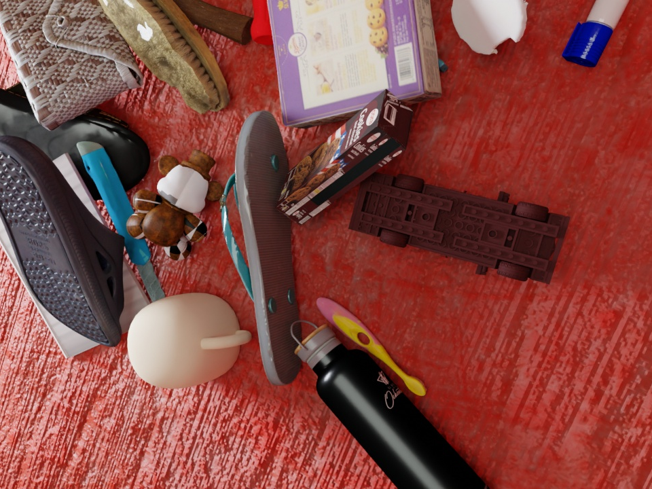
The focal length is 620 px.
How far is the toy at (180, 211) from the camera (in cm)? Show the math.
Edges: (206, 153), (154, 244)
Physical span ≈ 11.2 cm
Span in pixels = sqrt((206 - 154)^2 + (244 - 153)^2) = 105 px
Depth = focal length * physical span / span in pixels = 620 * 11.2 / 105 = 66.1 cm
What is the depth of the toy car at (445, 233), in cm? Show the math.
Edges: (358, 191), (559, 254)
Physical span ≈ 18.3 cm
Span in pixels = sqrt((559 - 358)^2 + (254 - 191)^2) = 211 px
Depth = focal length * physical span / span in pixels = 620 * 18.3 / 211 = 53.8 cm
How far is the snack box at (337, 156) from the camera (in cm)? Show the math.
Edges: (283, 213), (409, 107)
Physical span ≈ 14.8 cm
Span in pixels = sqrt((409 - 283)^2 + (213 - 107)^2) = 165 px
Depth = focal length * physical span / span in pixels = 620 * 14.8 / 165 = 55.6 cm
